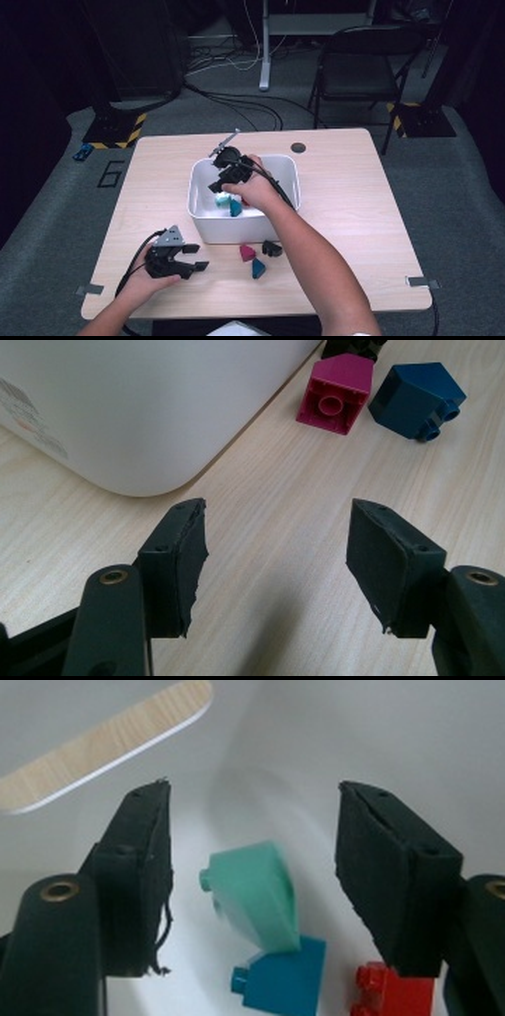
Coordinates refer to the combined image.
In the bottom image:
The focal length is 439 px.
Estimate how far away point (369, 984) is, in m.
0.183
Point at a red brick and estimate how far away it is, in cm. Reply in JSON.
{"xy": [391, 992], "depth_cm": 17.0}
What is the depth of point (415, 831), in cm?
7.7
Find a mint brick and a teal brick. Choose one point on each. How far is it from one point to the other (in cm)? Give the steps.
Mint brick: at (254, 896), depth ≈ 17.1 cm
Teal brick: at (284, 974), depth ≈ 17.6 cm
Gap across the image ≈ 3.5 cm
Depth gap = 17.6 − 17.1 = 0.5 cm
Distance = √(gap across the image² + depth gap²) = √(3.5² + 0.5²) = 3.5 cm
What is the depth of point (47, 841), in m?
0.175
